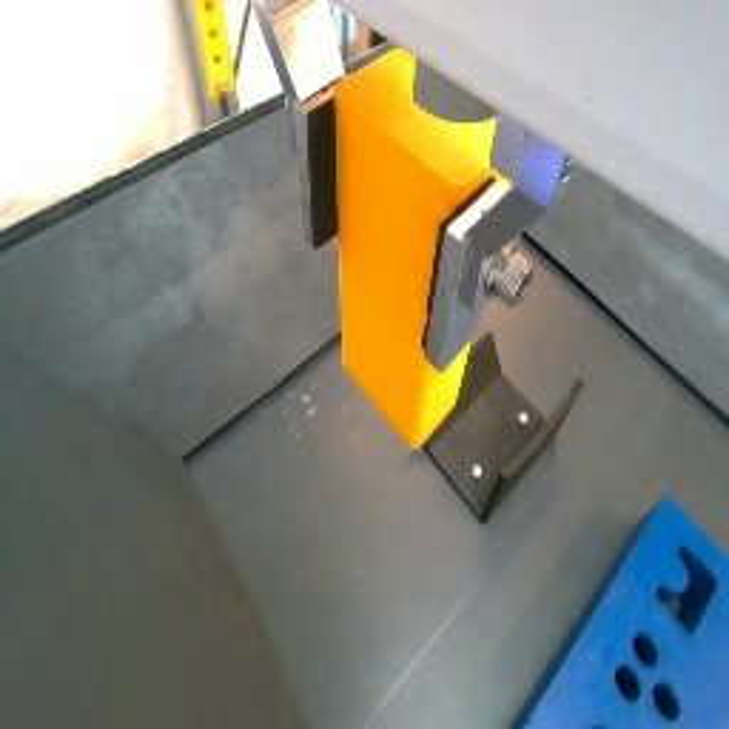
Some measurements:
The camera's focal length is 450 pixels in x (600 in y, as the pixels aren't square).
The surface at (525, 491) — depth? roughly 17.7 inches
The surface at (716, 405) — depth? roughly 19.4 inches
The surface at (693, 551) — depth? roughly 14.7 inches
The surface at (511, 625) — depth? roughly 15.4 inches
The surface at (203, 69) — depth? roughly 20.5 inches
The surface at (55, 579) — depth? roughly 11.2 inches
